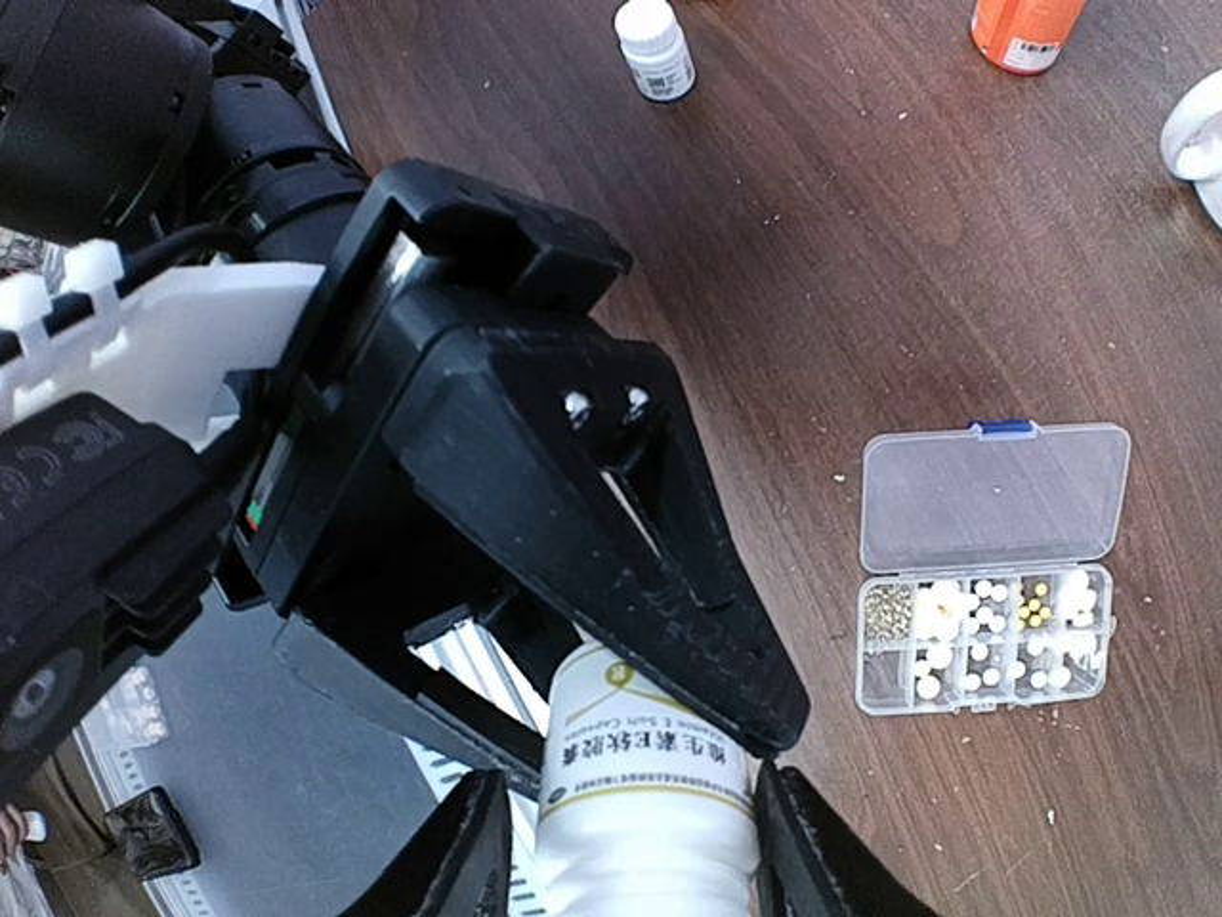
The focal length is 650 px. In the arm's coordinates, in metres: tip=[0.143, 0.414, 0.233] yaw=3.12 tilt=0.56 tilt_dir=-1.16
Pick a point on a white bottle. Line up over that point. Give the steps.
White bottle: pixel (646, 816)
Spot straight below the gripper: (630, 800)
Gap right in the picture ~ 0.007 m
Gap up in the picture ~ 0.006 m (as if seen from straight overhead; perspective puts the point's pixel below the landing spot)
Picture right, in the arm's axes = (cos(yaw), sin(yaw)) = (cos(3.12), sin(3.12)) = (-1.000, 0.022)
Picture up, in the arm's axes = (-sin(yaw), cos(yaw)) = (-0.022, -1.000)
Move = gap right * picture right + gap up * picture up = 0.007 * (-1.000, 0.022) + 0.006 * (-0.022, -1.000) = (-0.007, -0.006) m
New position = tip + move = (0.143, 0.414) + (-0.007, -0.006) = (0.136, 0.408) m
Length of the move = sqrt((-0.007)**2 + (-0.006)**2) = 0.009 m
Lined up already (within 0.02 m)? 0.009 < 0.02, so yes
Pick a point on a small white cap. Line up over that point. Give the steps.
Small white cap: pixel (646, 27)
Spot straight below the gripper: (630, 800)
Gap right in the picture ~ -0.024 m (as if seen from straight overhead; perspective puts the point's pixel right of the landing spot)
Gap up in the picture ~ 0.276 m
Picture right, in the arm's axes = (cos(yaw), sin(yaw)) = (cos(3.12), sin(3.12)) = (-1.000, 0.022)
Picture up, in the arm's axes = (-sin(yaw), cos(yaw)) = (-0.022, -1.000)
Move = gap right * picture right + gap up * picture up = -0.024 * (-1.000, 0.022) + 0.276 * (-0.022, -1.000) = (0.018, -0.277) m
New position = tip + move = (0.143, 0.414) + (0.018, -0.277) = (0.161, 0.137) m
Length of the move = sqrt(0.018**2 + (-0.277)**2) = 0.278 m
Lined up already (within 0.02 m)? 0.278 >= 0.02, so no
